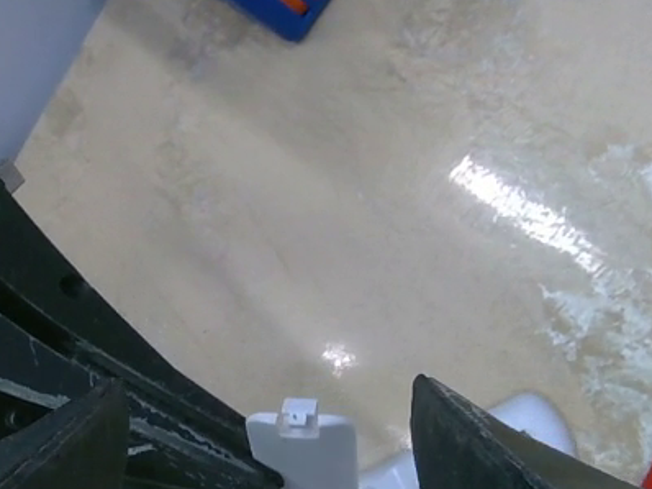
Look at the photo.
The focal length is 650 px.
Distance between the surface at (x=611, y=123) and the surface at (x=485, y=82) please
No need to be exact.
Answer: about 8 centimeters
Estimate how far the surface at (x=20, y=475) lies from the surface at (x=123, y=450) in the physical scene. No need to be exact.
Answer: about 5 centimeters
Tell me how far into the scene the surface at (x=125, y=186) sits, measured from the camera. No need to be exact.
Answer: about 54 centimeters
